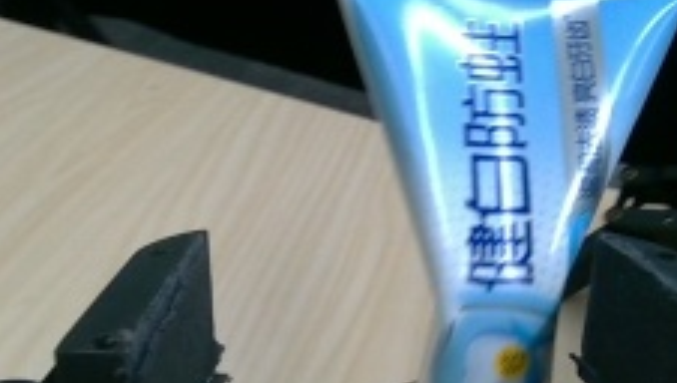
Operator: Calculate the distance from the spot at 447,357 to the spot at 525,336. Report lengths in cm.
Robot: 1.2 cm
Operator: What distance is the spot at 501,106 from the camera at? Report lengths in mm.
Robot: 108 mm
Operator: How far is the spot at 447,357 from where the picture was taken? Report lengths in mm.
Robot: 98 mm
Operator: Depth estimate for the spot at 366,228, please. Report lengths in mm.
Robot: 335 mm
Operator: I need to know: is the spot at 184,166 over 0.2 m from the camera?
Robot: yep
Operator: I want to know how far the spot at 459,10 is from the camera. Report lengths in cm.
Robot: 11.4 cm
